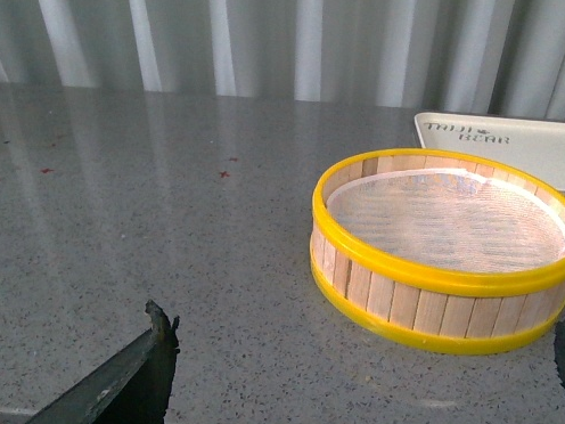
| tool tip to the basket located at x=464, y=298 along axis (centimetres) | 15.6 |
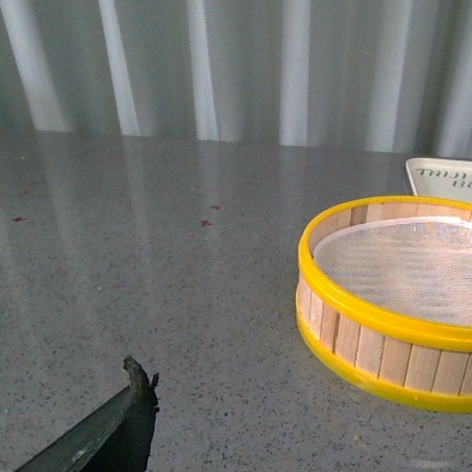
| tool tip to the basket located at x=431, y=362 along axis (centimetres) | 15.8 |
